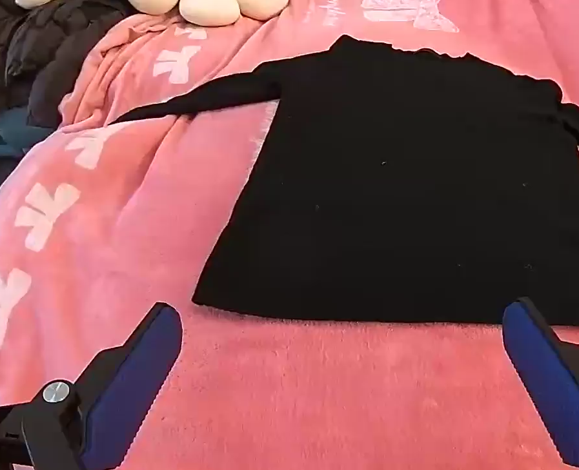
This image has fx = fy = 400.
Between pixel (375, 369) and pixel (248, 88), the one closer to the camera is pixel (375, 369).
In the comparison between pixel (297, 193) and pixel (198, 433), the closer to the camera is pixel (198, 433).
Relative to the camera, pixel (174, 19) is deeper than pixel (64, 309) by 42.0 centimeters.
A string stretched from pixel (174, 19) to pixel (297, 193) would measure 65.2 centimeters.
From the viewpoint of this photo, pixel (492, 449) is 22.2 centimeters away.
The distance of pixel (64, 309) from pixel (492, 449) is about 39.3 centimeters.
